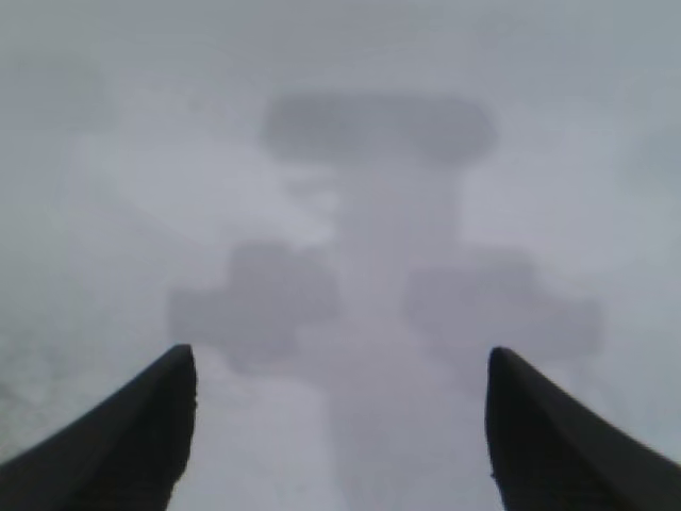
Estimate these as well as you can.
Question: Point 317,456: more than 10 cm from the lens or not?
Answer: yes

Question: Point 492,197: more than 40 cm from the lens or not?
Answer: no

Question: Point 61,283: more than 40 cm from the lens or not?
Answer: no

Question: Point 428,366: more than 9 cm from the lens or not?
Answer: yes

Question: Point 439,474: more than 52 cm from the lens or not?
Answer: no

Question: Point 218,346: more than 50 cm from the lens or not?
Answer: no

